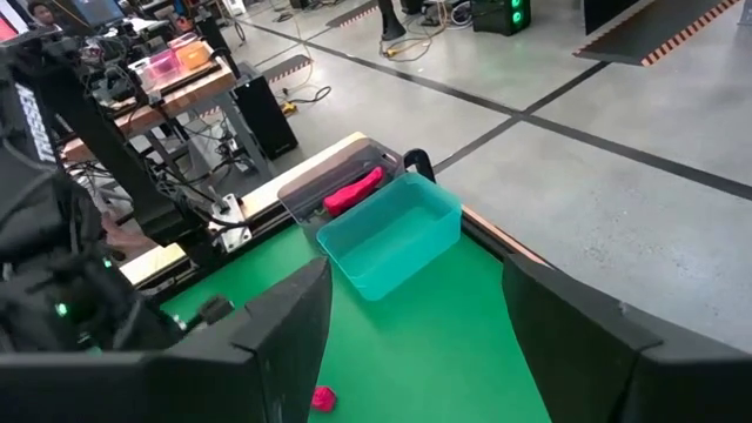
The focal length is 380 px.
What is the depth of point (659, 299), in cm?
128.3
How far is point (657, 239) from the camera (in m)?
1.448
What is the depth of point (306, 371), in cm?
8.4
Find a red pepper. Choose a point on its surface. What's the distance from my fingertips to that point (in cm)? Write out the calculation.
Where the fingertips would meet: pixel (410, 275), depth ≈ 10.9 cm
Red pepper: pixel (354, 193), depth ≈ 67.9 cm
Forward = object depth - fingertip depth = 67.9 - 10.9 = 57.0 cm
Right of the fingertips ≈ -4.4 cm
Down from the fingertips ≈ -4.8 cm
Straight-line distance = sqrt(forward^2 + right^2 + down^2) = sqrt(57.0^2 + (-4.4)^2 + (-4.8)^2) = 57.4 cm
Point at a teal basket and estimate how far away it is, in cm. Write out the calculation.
Pixel: (397, 229)
Opposite edges: (342, 270), (446, 191)
Apparent size = sqrt((446 - 342)^2 + (270 - 191)^2) = 131 px
Real size ≈ 19.7 cm
Distance from the camera = focal length * real size / apparent size = 380 * 19.7 / 131 = 57.1 cm
